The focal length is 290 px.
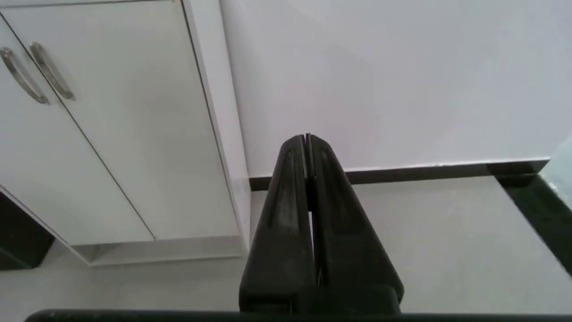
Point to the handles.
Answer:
[51, 71]

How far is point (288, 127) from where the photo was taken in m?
1.09
